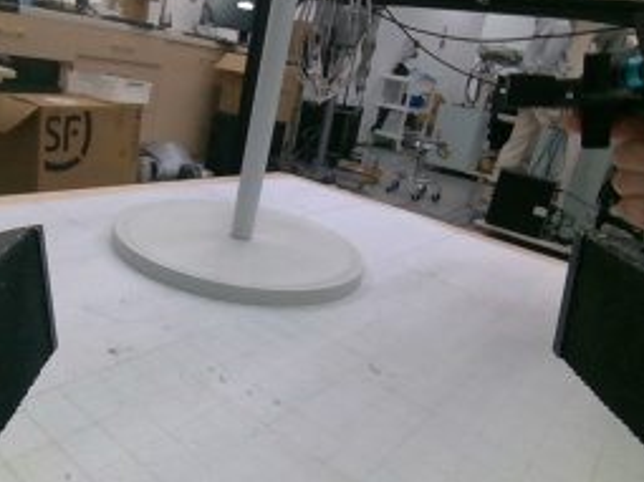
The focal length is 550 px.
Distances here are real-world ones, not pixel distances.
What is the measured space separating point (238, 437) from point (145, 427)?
0.041m

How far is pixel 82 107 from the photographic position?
68.57 inches

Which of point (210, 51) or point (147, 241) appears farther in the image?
point (210, 51)

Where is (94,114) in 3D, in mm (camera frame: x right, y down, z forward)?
(-783, -436, 1794)

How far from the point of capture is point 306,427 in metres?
0.260

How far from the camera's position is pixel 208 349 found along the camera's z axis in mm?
304

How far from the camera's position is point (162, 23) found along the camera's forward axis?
3.252 metres

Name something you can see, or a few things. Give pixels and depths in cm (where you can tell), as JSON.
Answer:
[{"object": "stand", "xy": [263, 76], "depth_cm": 41.9}, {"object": "whisk wires", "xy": [337, 6]}]

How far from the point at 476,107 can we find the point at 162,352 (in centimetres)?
413.0

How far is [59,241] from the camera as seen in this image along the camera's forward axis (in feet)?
1.314

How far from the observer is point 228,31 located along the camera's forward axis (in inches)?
138.04

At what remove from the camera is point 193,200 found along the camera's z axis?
1.767ft

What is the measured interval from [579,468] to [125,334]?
9.42 inches

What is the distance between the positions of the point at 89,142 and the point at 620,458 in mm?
1848

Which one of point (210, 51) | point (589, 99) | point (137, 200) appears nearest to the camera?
point (589, 99)

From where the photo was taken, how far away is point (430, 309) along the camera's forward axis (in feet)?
1.419

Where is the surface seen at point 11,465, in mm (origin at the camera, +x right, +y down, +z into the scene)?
(-116, 85, 194)

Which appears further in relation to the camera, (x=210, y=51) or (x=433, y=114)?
(x=433, y=114)
